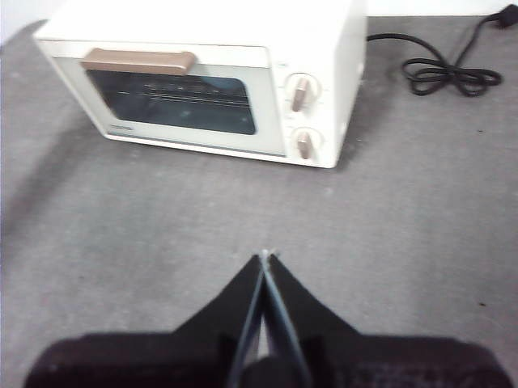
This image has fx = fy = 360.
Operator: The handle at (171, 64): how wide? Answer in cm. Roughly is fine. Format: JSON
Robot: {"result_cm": 2}
